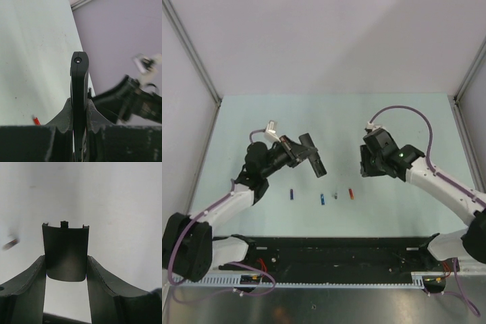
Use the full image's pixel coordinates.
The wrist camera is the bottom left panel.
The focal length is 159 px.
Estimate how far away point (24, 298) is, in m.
0.03
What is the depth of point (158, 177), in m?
0.24
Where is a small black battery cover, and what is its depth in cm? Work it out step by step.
Pixel: (65, 252)
Edges: (44, 250), (87, 252)
Apparent span = sqrt((87 - 44)^2 + (252 - 250)^2) = 43 px
Physical span ≈ 3.7 cm
Depth = focal length * physical span / apparent span = 159 * 3.7 / 43 = 13.7 cm
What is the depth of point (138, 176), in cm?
24.5
